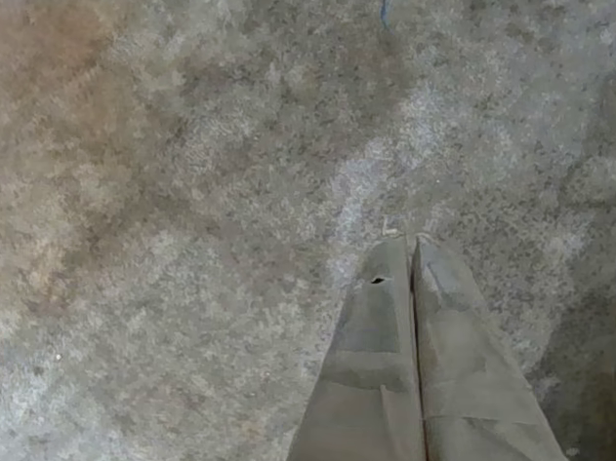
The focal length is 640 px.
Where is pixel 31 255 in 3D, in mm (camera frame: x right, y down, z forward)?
(-233, 23, 544)

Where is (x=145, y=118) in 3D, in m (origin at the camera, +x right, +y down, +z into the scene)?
(-0.130, -0.089, 0.526)

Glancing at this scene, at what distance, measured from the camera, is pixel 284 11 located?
1.671 feet

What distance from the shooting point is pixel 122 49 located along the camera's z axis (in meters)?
0.52

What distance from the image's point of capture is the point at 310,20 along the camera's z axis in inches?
20.00

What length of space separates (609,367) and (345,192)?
0.871ft

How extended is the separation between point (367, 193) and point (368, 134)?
0.155 feet

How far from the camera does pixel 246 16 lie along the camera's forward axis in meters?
0.51

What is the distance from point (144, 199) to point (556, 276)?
344 mm

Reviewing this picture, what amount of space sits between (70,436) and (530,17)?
520 mm

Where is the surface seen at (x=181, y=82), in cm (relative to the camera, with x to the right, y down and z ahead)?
(-10.1, -11.7, 52.1)

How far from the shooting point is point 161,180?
1.733 feet

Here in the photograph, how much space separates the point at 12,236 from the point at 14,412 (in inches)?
6.17

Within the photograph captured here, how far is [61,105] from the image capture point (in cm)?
53.3

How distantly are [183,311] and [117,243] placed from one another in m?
0.08

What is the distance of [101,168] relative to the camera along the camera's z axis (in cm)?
53.3

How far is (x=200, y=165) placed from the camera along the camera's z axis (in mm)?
524

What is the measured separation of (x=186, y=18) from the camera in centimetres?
51.7
